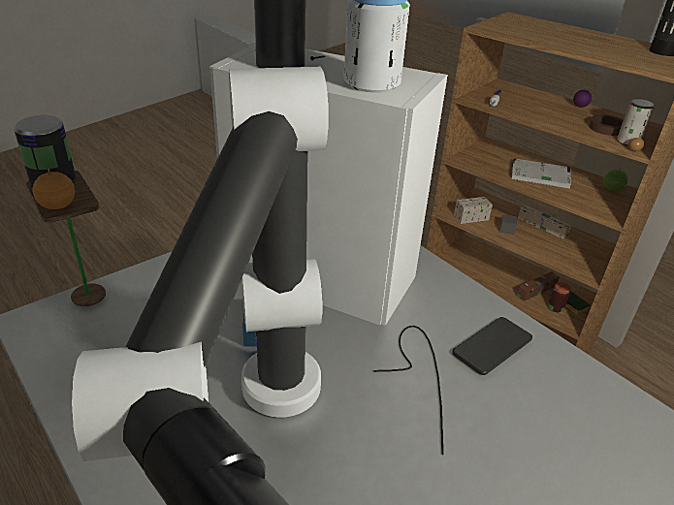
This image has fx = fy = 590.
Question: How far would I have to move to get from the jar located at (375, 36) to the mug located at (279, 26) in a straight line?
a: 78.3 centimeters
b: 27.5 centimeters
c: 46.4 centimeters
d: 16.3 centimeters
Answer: d: 16.3 centimeters

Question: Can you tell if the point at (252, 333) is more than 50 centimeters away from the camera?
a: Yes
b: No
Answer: a: Yes

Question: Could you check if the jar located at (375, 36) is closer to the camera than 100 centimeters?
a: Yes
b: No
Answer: a: Yes

